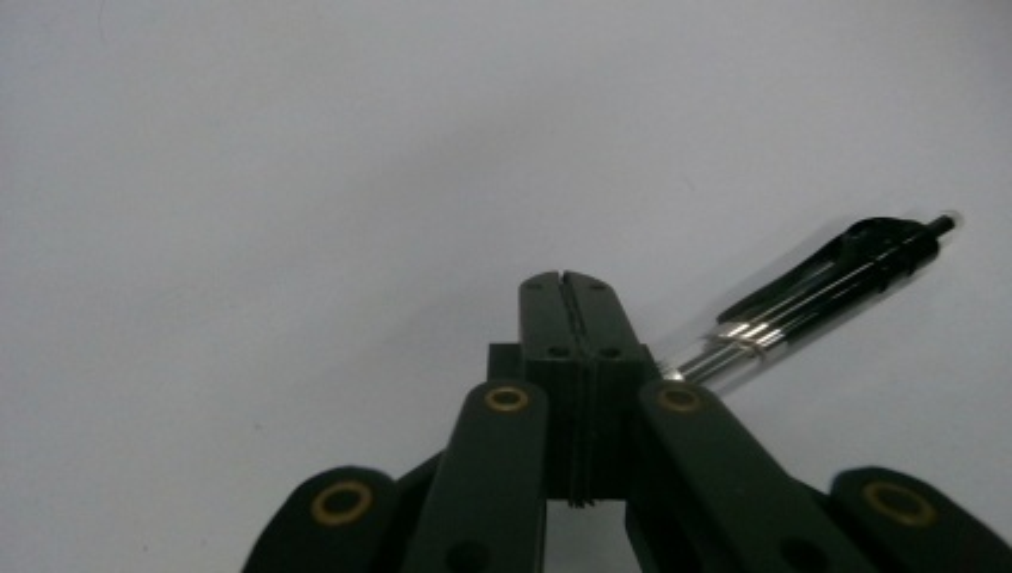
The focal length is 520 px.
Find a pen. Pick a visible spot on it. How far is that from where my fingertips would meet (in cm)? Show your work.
Where the fingertips would meet: pixel (553, 316), depth ≈ 11.2 cm
Pen: pixel (884, 247), depth ≈ 11.7 cm
Forward = object depth − fingertip depth = 11.7 − 11.2 = 0.5 cm
Right of the fingertips ≈ 7.6 cm
Down from the fingertips ≈ -1.5 cm
Distance = √(forward² + right² + down²) = √(0.5² + 7.6² + (-1.5)²) = 7.8 cm
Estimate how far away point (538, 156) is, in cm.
14.6
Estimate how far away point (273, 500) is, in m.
0.115
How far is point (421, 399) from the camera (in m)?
0.121
